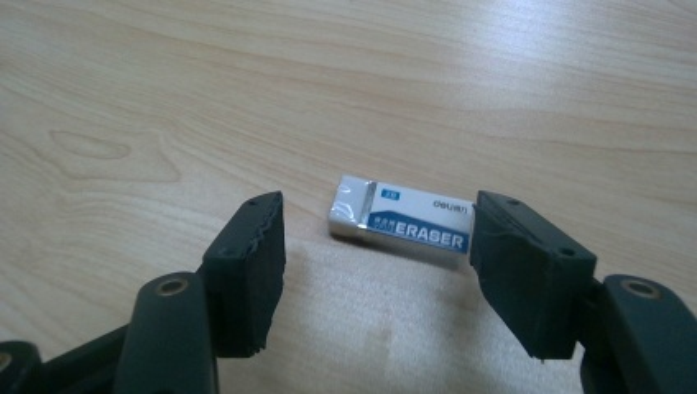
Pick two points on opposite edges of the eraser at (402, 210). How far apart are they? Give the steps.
Physical size ≈ 1.7 cm
Endpoints: (397, 239), (407, 187)
Size in the image = √((407 − 397)² + (239 − 187)²) = 53 px
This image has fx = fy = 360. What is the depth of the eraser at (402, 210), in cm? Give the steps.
Distance = focal length × physical size / size in the image = 360 × 1.7 / 53 = 11.5 cm
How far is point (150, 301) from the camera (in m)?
0.06
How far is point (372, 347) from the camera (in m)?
0.10
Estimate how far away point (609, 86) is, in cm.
14.6
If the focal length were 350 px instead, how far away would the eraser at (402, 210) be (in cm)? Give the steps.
Distance = focal length × physical size / size in the image = 350 × 1.7 / 53 = 11.2 cm
